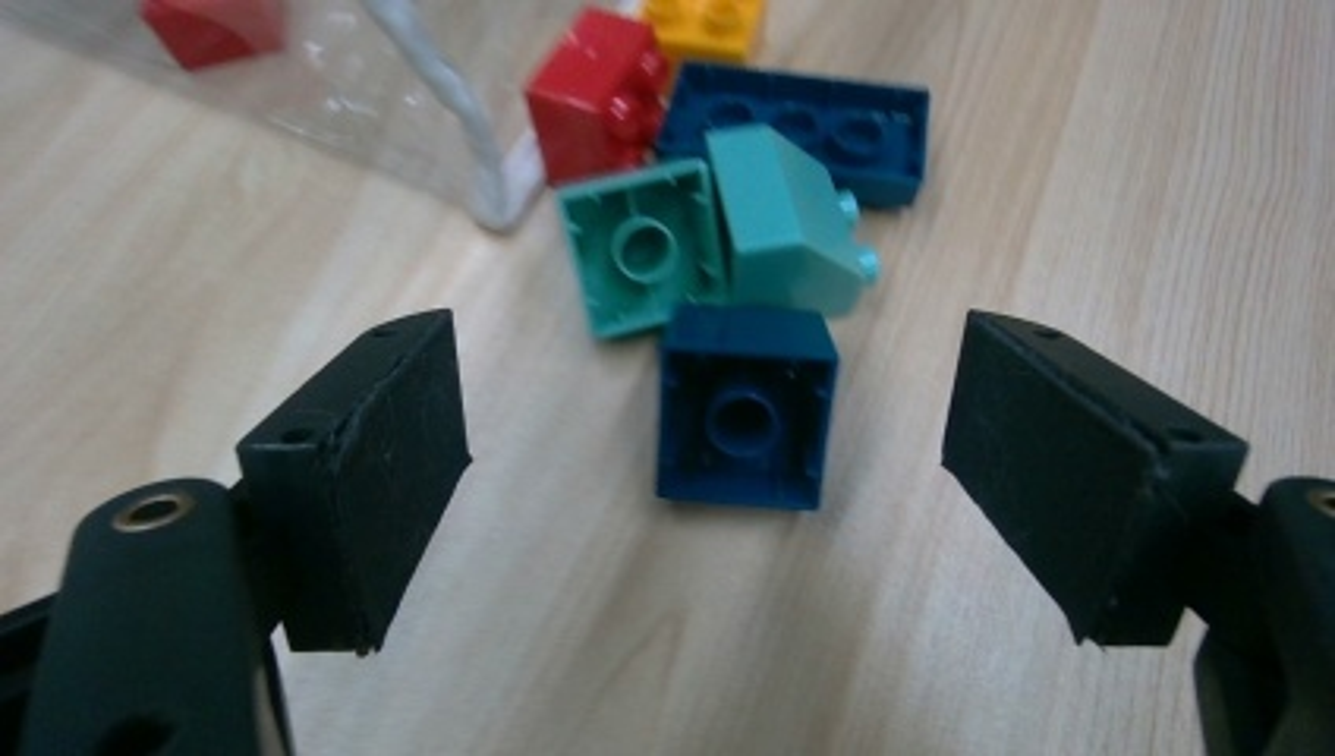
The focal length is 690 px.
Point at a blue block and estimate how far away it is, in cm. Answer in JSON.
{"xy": [747, 354], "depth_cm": 12.0}
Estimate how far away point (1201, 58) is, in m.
0.192
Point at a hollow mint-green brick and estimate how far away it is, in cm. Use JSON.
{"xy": [804, 266], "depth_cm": 13.7}
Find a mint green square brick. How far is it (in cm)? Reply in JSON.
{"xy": [640, 215], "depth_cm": 14.9}
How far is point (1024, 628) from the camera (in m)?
0.128
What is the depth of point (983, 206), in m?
0.172
